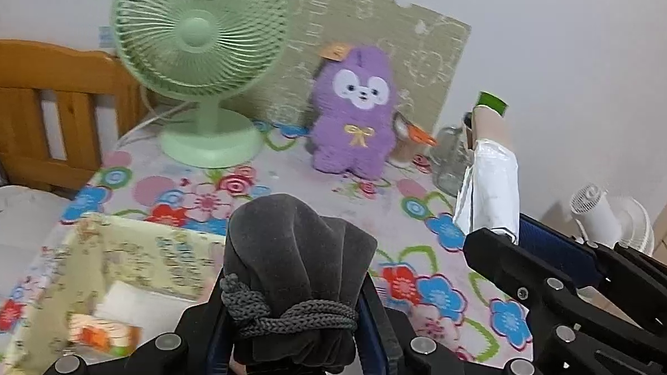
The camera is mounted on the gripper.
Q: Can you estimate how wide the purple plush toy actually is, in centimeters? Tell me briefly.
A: The purple plush toy: about 11.7cm.
